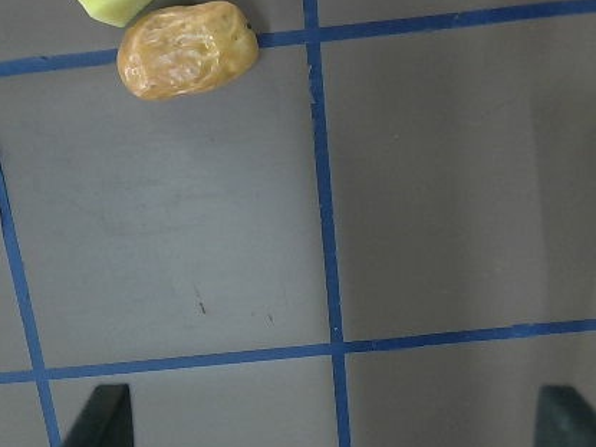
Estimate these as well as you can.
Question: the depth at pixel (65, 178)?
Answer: 0.487 metres

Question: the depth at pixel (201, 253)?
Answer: 0.496 metres

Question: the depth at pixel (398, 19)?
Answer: 0.467 metres

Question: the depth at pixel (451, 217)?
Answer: 0.491 metres

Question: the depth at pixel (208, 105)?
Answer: 0.480 metres

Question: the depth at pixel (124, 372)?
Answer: 0.510 metres

